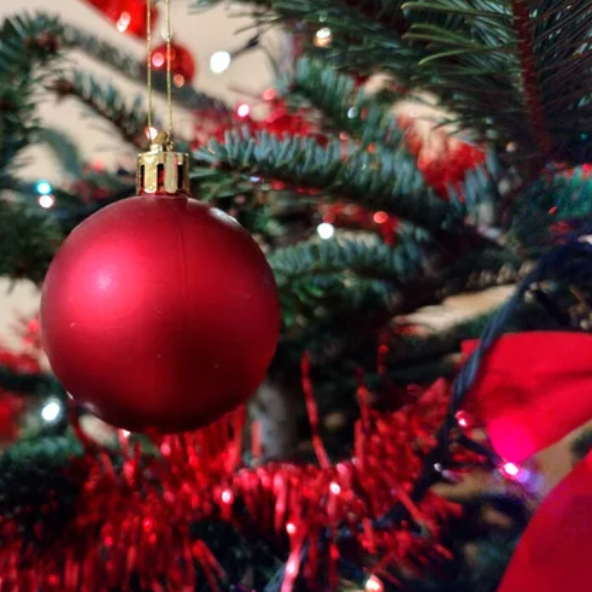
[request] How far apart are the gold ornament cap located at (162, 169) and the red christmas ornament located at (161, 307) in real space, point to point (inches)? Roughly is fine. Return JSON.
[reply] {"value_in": 2}
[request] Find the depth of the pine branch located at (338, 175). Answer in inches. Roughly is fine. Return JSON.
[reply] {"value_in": 16}
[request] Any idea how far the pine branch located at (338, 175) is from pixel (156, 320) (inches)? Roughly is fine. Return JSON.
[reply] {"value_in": 4}
